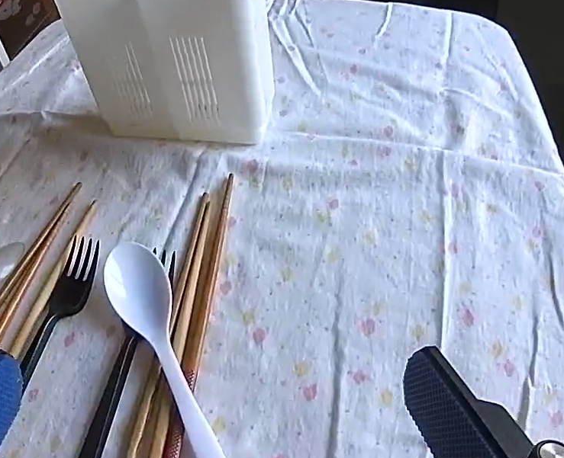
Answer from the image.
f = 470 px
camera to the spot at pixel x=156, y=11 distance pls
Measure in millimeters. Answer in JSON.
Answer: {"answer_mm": 266}
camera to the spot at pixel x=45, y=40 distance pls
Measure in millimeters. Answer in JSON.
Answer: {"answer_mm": 516}
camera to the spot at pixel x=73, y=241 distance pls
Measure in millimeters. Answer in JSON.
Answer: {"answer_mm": 292}
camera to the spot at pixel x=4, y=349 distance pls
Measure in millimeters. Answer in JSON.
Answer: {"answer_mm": 250}
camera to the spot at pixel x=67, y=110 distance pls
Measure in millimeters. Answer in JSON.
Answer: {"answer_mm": 401}
